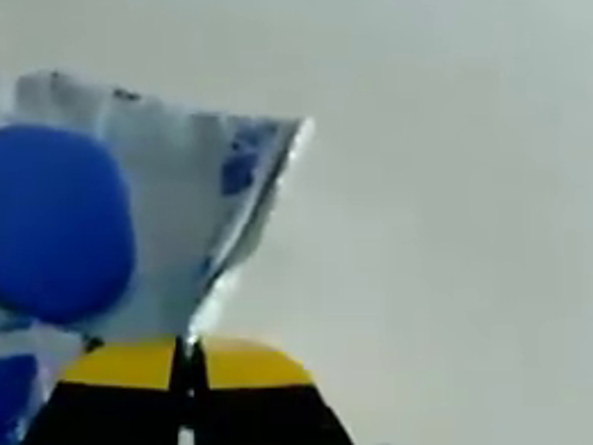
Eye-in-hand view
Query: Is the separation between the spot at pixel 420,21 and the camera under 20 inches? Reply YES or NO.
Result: YES
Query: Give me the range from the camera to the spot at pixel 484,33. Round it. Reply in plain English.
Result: It's 11 inches away.
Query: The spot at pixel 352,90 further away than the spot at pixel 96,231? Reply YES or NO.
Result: YES
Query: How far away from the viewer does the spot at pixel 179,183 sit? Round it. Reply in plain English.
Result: Roughly 6 inches.
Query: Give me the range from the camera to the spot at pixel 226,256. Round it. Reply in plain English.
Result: About 5 inches from the camera.
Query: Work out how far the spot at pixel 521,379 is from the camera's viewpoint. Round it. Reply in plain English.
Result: It's 6 inches away.
